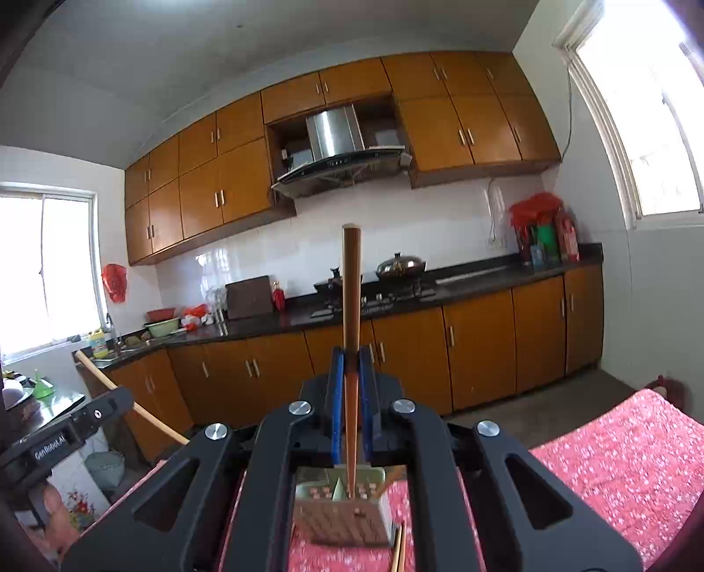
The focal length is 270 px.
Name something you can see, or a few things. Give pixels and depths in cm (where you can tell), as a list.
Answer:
- red-clothed desk (616, 466)
- holder (343, 518): 24.4 cm

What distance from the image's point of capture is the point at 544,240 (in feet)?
4.957

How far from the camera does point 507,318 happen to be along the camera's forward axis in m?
1.289

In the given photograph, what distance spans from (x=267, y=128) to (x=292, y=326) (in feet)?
4.383

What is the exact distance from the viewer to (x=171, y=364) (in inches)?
64.39

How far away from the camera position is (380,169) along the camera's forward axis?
1665 millimetres

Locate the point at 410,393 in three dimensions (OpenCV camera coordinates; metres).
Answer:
(0.330, 0.594, 1.405)

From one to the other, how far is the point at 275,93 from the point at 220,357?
1.842 m

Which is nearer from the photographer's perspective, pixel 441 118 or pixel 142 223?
pixel 441 118

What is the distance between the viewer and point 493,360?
52.10 inches

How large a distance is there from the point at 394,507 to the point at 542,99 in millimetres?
2312

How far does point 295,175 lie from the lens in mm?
1497

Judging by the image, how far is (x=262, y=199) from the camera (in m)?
1.618

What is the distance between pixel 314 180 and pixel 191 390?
1.705 m

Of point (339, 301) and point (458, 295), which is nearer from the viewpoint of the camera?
point (458, 295)

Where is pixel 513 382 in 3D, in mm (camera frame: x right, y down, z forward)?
(950, 566, 1321)

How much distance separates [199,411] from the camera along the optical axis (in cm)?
164.7

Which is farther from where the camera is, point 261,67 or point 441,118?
point 261,67
